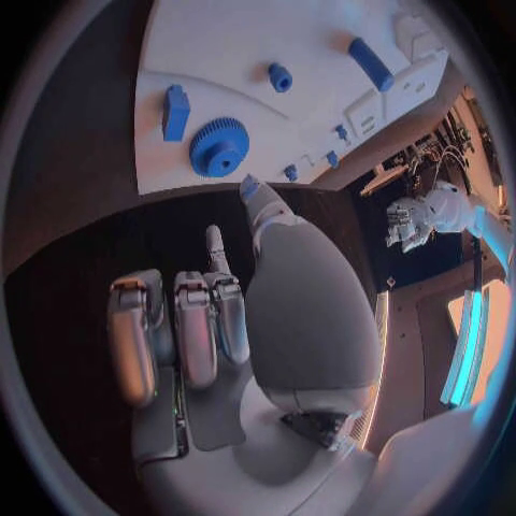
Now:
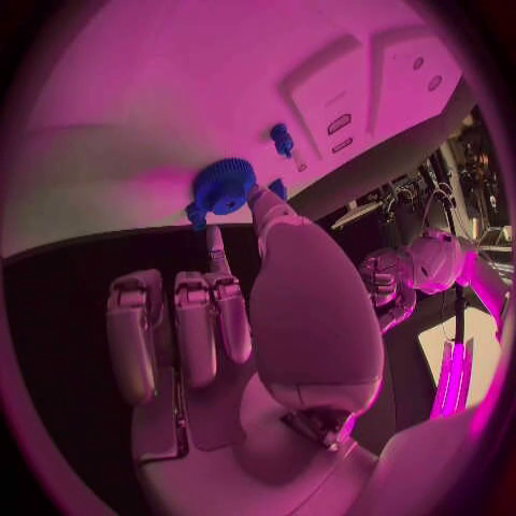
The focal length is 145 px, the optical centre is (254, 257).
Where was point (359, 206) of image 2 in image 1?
[386, 170]
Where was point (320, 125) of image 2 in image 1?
[358, 124]
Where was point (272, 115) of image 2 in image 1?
[338, 123]
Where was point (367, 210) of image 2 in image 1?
[394, 173]
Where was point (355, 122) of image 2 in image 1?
[375, 118]
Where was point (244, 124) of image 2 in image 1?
[327, 127]
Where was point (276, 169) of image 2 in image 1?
[333, 146]
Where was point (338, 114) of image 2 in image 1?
[366, 118]
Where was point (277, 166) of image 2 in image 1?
[334, 144]
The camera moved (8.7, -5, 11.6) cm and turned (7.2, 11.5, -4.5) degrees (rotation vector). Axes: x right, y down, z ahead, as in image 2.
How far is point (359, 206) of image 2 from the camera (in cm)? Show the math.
Match in image 1: (386, 170)
Lens distortion: too large to triangulate
Depth by eye ≈ 116.1 cm
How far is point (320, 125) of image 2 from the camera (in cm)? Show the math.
Match in image 1: (358, 124)
Lens distortion: too large to triangulate
Depth by eye ≈ 9.1 cm
